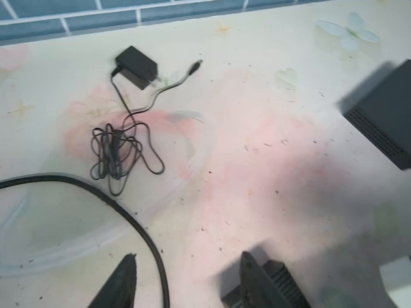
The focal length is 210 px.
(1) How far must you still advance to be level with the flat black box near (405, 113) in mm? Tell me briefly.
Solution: 212mm.
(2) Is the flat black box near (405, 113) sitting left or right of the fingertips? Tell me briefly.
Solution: Going by the photo, right.
